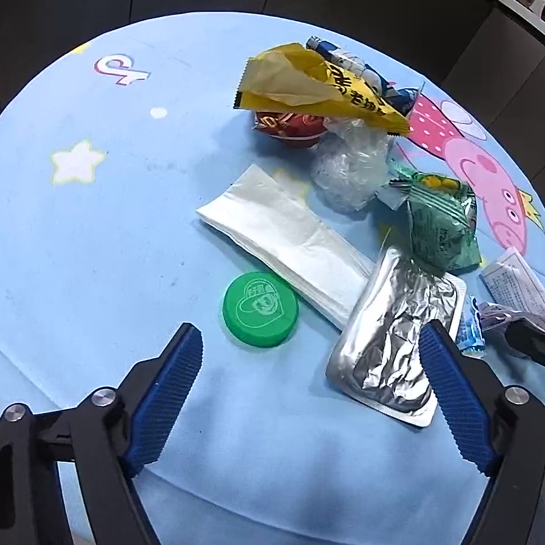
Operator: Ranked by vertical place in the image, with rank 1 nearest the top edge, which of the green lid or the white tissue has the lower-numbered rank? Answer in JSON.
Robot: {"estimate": "the white tissue"}
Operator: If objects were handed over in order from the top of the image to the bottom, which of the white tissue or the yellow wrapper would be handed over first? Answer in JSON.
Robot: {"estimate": "the yellow wrapper"}
